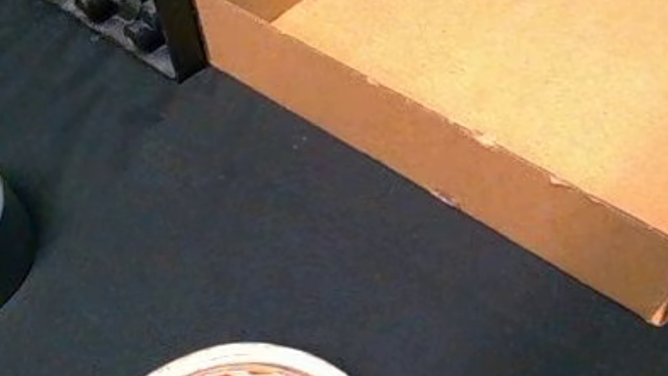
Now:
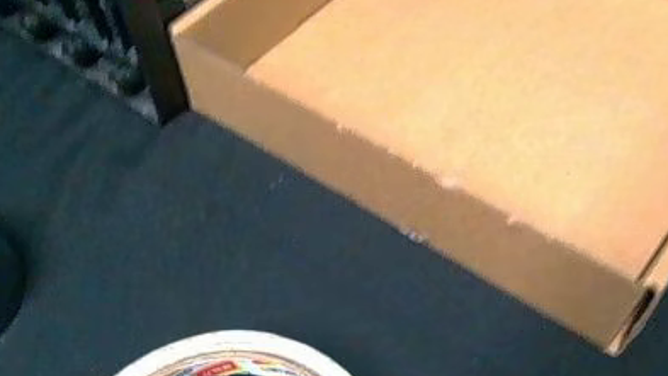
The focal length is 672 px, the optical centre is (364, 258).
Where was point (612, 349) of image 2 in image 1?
[656, 320]
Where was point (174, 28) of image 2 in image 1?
out of view
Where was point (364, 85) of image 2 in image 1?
[391, 44]
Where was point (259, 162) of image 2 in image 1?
[281, 121]
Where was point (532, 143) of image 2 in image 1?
[569, 106]
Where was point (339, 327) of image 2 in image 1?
[366, 293]
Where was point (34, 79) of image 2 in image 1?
[46, 33]
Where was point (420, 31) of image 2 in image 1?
out of view
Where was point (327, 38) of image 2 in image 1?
out of view
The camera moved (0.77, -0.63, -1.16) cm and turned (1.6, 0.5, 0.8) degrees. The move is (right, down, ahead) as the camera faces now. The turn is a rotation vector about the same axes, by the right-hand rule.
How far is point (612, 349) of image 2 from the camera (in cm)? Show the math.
Same point in image 1: (656, 320)
Lens distortion: small
Corrected for the turn = (656, 320) rotated by (-1.6, -0.5, -0.8) degrees = (651, 335)
Parallax in x = 651 - 612 = 39 px
Pixels from centre = 651 - 364 = 287 px
Depth = (focal length * move right - pixels from centre * move ahead) / parallax = (672 * 0.77 - 287 * (-1.16)) / 39 = (517.44 - (-332.92)) / 39 = 850.36 / 39 = 21.8 cm
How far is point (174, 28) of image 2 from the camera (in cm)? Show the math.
Same point in image 1: out of view, so can't triangulate
Depth: about 25.6 cm
